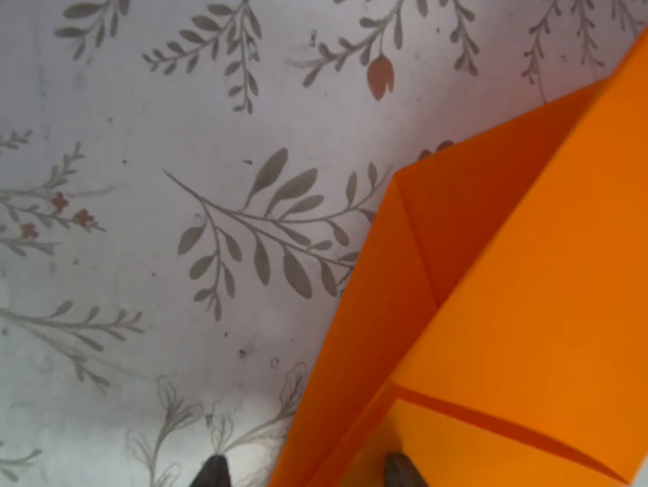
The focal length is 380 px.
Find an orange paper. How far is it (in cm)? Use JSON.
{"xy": [586, 248], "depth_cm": 8.8}
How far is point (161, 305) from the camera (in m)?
0.105
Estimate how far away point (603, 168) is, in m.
0.082
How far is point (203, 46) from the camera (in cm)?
9.9
